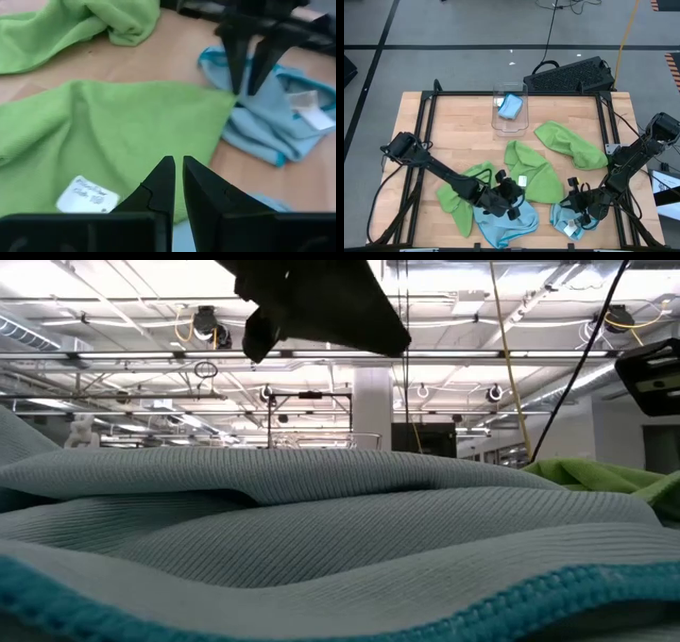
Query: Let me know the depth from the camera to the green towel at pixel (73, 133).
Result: 23.0 cm
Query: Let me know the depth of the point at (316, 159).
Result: 27.4 cm
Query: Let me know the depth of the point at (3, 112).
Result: 22.7 cm
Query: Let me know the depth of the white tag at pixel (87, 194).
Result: 20.1 cm
